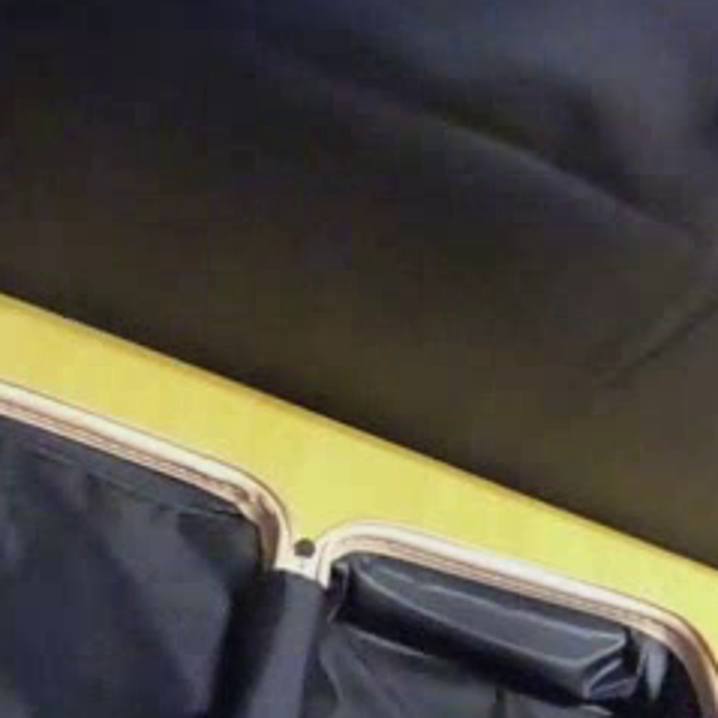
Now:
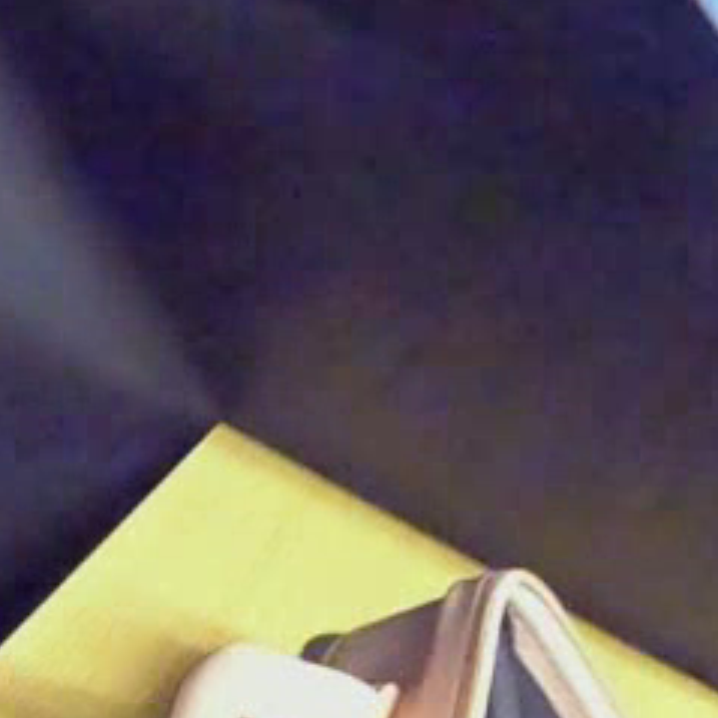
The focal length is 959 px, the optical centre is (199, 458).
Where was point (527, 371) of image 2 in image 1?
[99, 157]
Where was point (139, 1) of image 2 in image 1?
out of view
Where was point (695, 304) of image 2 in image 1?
[188, 75]
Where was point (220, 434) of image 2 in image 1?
out of view
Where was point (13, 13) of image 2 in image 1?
out of view
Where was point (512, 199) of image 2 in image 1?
[45, 29]
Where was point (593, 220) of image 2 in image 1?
[100, 31]
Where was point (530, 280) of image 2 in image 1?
[76, 85]
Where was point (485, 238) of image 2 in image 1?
[38, 62]
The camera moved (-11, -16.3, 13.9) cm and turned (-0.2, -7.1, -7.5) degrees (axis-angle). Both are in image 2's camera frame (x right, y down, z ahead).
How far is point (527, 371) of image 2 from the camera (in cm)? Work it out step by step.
Match in image 1: (99, 157)
Lens distortion: too large to triangulate
Estimated depth ≈ 40.4 cm
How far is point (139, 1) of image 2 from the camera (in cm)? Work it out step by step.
Match in image 1: out of view, so can't triangulate
Estimated depth ≈ 34.2 cm
